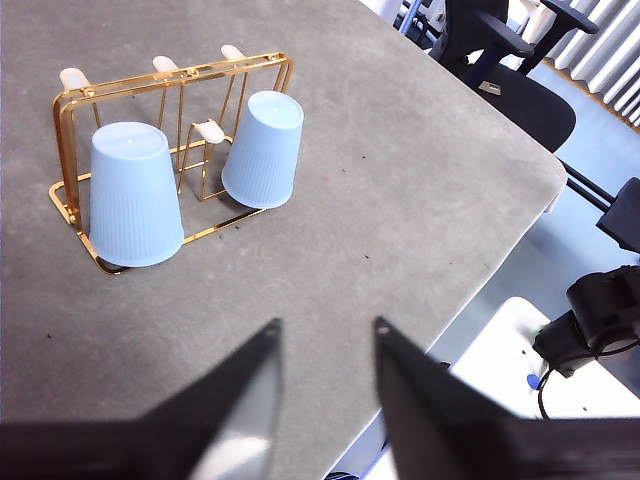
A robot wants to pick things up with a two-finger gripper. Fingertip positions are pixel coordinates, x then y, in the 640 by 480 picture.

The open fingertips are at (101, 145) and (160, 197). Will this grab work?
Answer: No

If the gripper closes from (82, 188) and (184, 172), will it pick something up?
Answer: Yes

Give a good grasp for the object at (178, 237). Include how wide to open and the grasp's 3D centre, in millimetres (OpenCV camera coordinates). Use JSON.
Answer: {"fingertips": [[83, 195], [182, 158]], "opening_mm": 90, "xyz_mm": [-161, -55, 384]}

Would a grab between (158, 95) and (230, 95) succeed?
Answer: No

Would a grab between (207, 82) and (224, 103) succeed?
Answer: Yes

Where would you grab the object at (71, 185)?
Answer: [[202, 83], [218, 103]]

